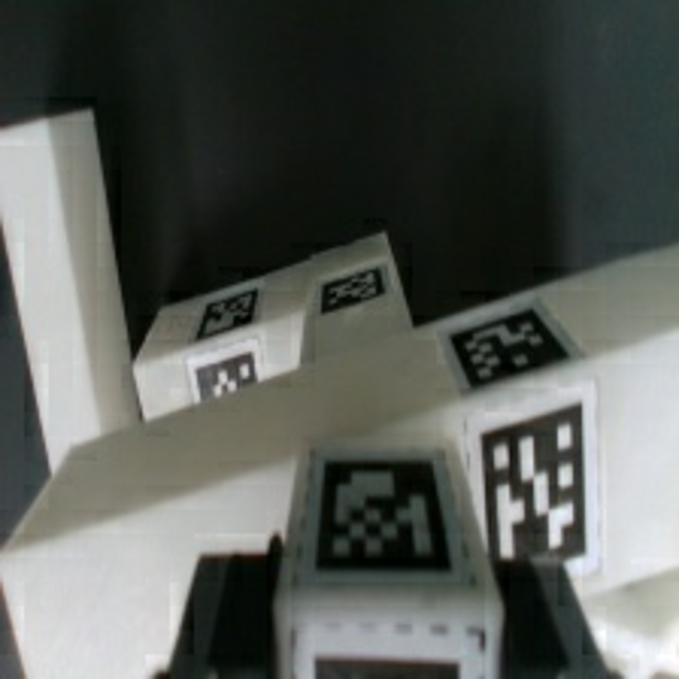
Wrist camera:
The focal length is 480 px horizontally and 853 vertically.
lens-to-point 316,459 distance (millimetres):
82
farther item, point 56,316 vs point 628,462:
point 56,316
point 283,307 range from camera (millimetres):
166
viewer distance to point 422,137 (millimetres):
182
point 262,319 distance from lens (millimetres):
164
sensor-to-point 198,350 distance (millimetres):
162
